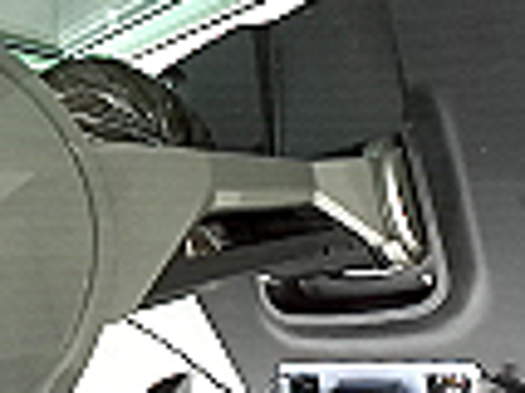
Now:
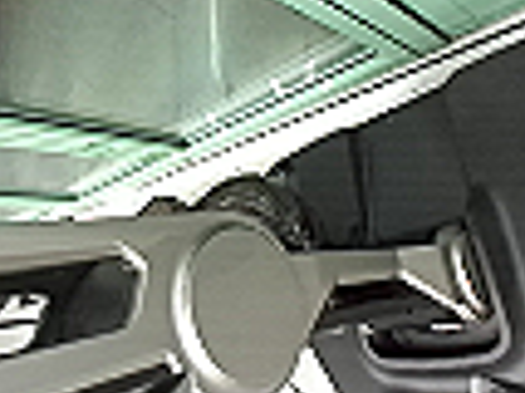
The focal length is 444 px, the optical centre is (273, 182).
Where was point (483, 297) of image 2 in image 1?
[419, 234]
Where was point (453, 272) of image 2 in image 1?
[383, 197]
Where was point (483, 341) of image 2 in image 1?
[412, 289]
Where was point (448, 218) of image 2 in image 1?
[379, 133]
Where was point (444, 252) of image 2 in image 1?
[371, 174]
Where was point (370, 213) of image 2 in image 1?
[278, 133]
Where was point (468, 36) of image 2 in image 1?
out of view
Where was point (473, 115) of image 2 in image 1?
out of view
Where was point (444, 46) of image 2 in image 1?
out of view
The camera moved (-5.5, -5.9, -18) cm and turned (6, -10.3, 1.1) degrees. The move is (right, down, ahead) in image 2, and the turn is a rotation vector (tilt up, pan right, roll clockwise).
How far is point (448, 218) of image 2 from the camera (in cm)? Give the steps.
Match in image 1: (379, 133)
Lens distortion: small
With the camera's turn undone = (379, 133) rotated by (-6, 10.3, -1.1) degrees = (467, 175)
Shift in y = 175 - 218 = -43 px
Pixels from centre = 175 - 182 = -7 px
Depth = (focal length * move down - pixels from centre * move ahead) / shift = (444 * (-5.9) - (-7) * (-18)) / (-43) = (-2619.6 - 126) / (-43) = -2745.6 / (-43) = 63.9 cm
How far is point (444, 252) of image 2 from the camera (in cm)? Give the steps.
Match in image 1: (371, 174)
Lens distortion: small
With the camera's turn undone = (371, 174) rotated by (-6, 10.3, -1.1) degrees = (460, 219)
Shift in y = 219 - 252 = -33 px
Pixels from centre = 219 - 182 = 37 px
Depth = (focal length * move down - pixels from centre * move ahead) / shift = (444 * (-5.9) - 37 * (-18)) / (-33) = (-2619.6 - (-666)) / (-33) = -1953.6 / (-33) = 59.2 cm
